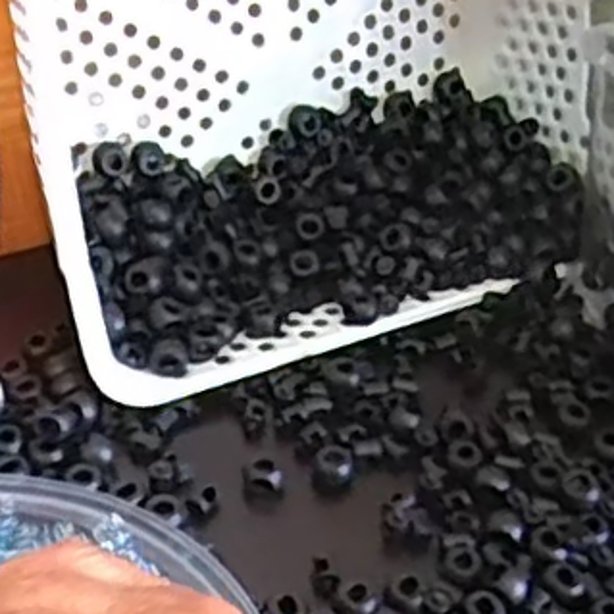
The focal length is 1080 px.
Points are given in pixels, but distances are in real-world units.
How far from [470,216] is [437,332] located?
0.073 meters

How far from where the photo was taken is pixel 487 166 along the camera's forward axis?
59.8 centimetres

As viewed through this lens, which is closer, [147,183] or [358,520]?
[358,520]

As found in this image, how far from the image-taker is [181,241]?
54.4cm

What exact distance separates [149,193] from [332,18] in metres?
0.141

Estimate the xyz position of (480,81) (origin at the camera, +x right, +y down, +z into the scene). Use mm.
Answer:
(105, -136, 656)

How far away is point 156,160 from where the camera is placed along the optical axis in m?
0.558

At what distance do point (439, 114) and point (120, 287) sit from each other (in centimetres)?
22.3

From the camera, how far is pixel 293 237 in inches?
22.31

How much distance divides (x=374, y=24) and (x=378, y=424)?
0.237m

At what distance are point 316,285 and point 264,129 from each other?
9.9cm

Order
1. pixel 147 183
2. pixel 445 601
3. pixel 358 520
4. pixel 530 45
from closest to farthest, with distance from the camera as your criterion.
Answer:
pixel 445 601
pixel 358 520
pixel 147 183
pixel 530 45

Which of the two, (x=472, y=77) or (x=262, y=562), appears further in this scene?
(x=472, y=77)

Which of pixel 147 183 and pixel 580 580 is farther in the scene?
pixel 147 183

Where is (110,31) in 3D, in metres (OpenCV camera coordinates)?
(-0.096, -0.134, 0.534)

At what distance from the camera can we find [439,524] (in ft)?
1.468

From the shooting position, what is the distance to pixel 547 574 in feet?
1.397

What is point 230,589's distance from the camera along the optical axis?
40.5cm

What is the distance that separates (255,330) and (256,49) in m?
0.155

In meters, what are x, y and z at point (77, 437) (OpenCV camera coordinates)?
(-0.098, 0.056, 0.466)

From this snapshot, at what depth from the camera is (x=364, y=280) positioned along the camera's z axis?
0.551 meters

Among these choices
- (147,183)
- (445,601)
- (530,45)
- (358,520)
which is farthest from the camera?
(530,45)

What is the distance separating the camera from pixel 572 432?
49.5cm
